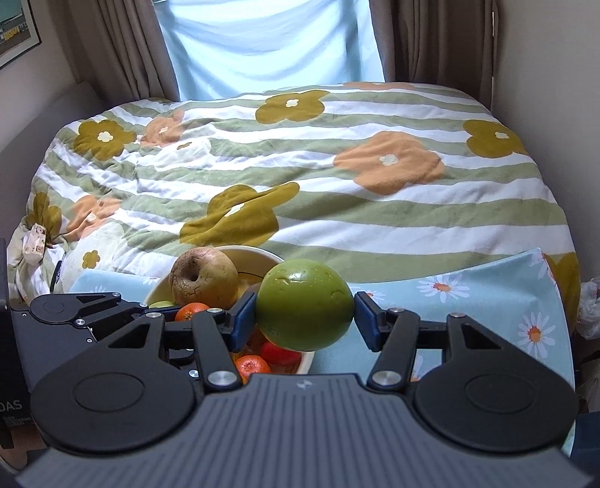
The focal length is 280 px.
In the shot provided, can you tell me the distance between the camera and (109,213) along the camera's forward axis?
2.561ft

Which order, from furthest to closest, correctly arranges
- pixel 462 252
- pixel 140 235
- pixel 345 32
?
pixel 345 32, pixel 140 235, pixel 462 252

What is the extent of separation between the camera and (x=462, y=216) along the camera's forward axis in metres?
0.529

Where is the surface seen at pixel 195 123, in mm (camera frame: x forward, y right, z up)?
(1000, -430, 425)

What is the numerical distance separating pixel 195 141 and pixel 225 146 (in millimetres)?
159

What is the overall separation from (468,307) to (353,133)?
0.668m

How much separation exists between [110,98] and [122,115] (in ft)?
0.981

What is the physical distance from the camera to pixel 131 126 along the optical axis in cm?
110.1

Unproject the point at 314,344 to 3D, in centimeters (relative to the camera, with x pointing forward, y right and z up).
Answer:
(12.5, 0.5, -5.4)

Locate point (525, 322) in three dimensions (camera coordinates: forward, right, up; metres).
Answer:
(0.216, 0.238, -0.098)

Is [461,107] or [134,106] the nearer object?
[461,107]

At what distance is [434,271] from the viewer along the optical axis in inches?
18.28

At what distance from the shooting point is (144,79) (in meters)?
1.202

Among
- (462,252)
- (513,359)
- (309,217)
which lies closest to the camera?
(513,359)

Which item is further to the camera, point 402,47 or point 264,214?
point 402,47

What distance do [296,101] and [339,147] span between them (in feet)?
1.094

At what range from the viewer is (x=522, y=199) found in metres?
0.493

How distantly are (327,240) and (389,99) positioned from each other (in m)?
0.646

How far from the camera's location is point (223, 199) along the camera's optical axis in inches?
27.95

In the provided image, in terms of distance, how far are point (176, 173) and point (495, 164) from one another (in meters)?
0.955

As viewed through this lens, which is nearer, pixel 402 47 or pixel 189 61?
pixel 402 47

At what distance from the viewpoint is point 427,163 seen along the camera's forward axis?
2.138 ft

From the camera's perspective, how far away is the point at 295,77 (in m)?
1.300
